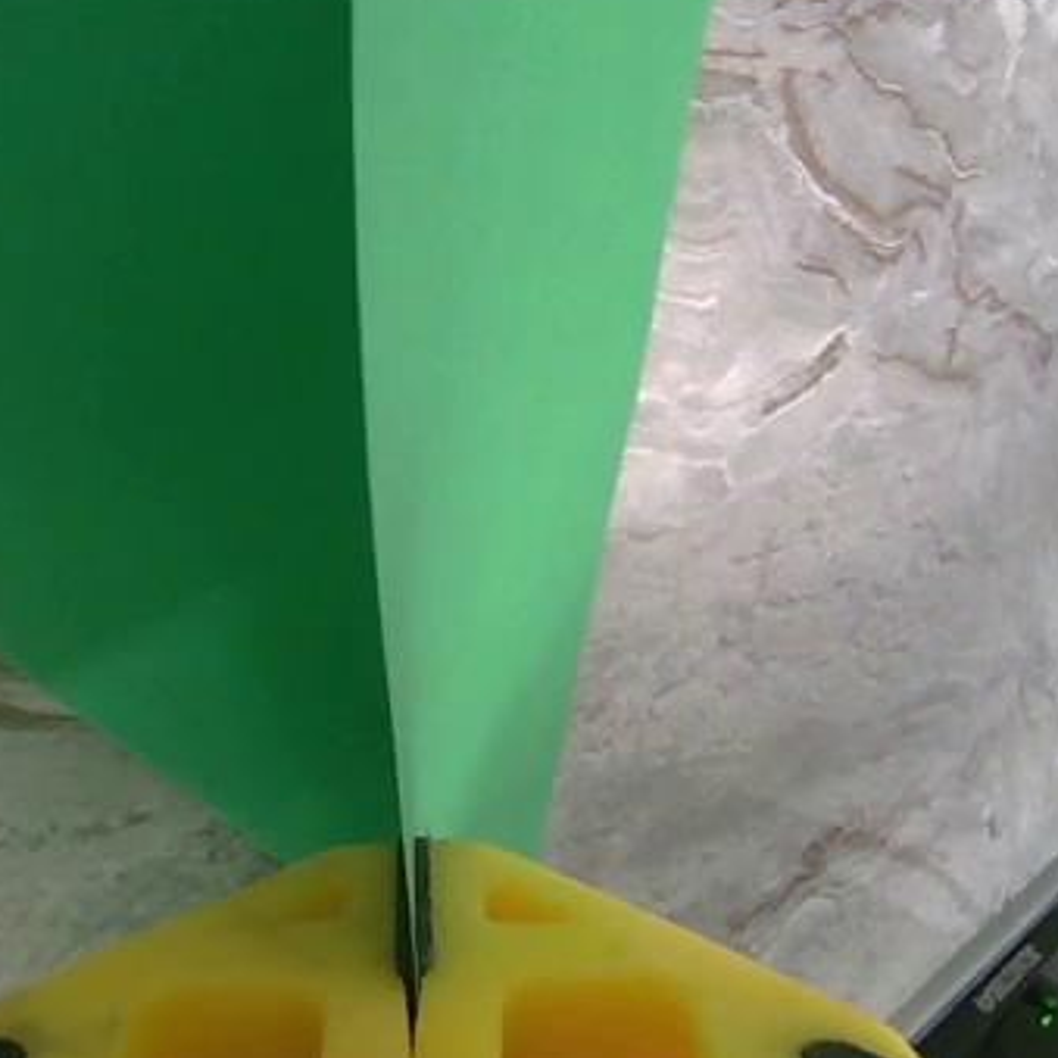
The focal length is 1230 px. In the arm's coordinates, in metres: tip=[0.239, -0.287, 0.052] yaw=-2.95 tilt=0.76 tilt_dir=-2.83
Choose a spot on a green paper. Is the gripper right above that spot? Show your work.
Green paper: at (207, 23)
Going straight down, the gripper lands at: (148, 720)
Gap right in the image ≈ 0.010 m
Gap up in the image ≈ 0.063 m
Image right, in the arm's axes = (cos(yaw), sin(yaw)) = (cos(-2.95), sin(-2.95)) = (-0.982, -0.190)
Image up, in the arm's axes = (-sin(yaw), cos(yaw)) = (0.190, -0.982)
Move = gap right × image right + gap up × image up = 0.010 × (-0.982, -0.190) + 0.063 × (0.190, -0.982) = (0.002, -0.064) m
Target = tip + move = (0.239, -0.287) + (0.002, -0.064) = (0.241, -0.351) m
Length of the move = √(0.002² + (-0.064)²) = 0.064 m
Lined up (within 0.02 m)? 0.064 ≥ 0.02, so no
